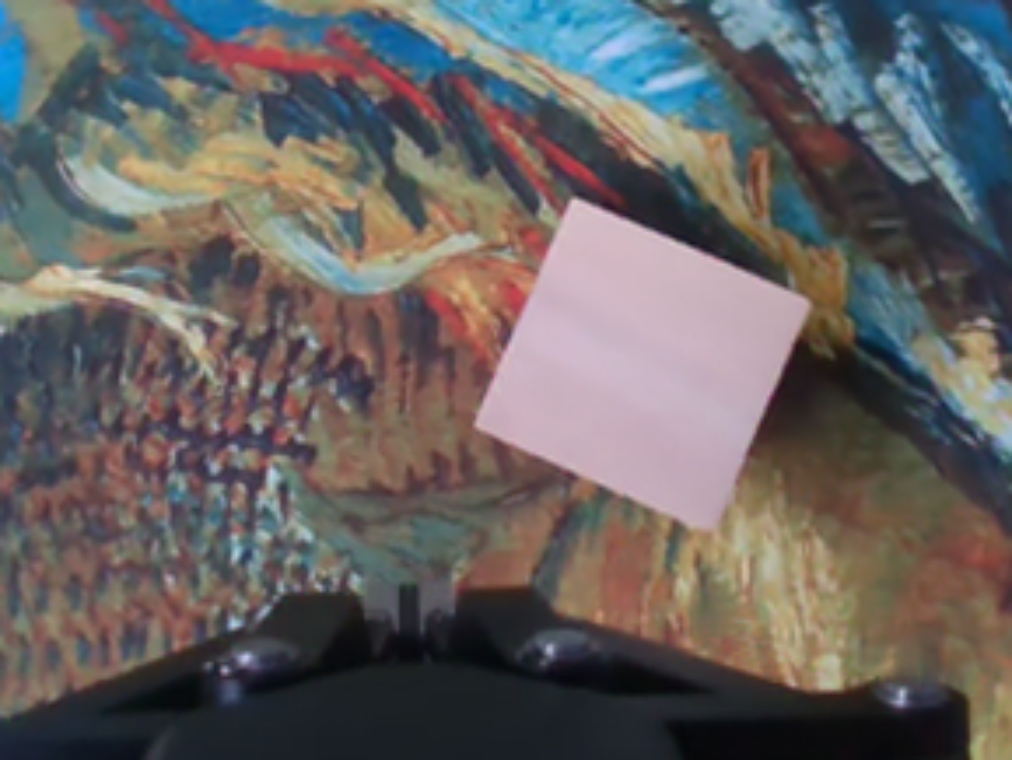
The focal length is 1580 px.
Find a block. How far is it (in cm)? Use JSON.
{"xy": [649, 348], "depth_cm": 35.9}
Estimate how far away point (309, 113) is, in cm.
42.4
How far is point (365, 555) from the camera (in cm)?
41.7
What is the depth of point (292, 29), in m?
0.426
